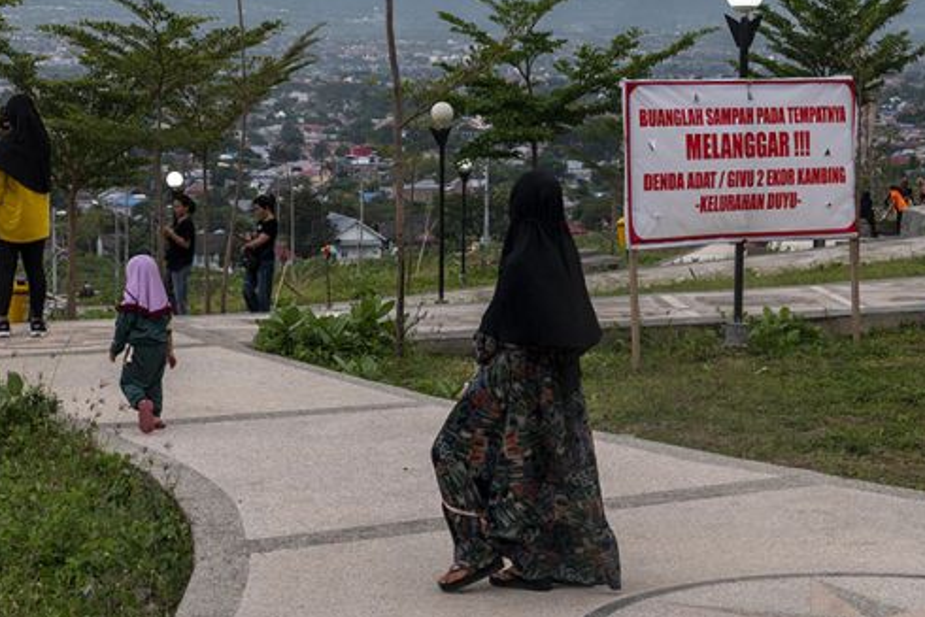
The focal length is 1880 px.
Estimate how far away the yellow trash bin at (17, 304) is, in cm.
1576.6
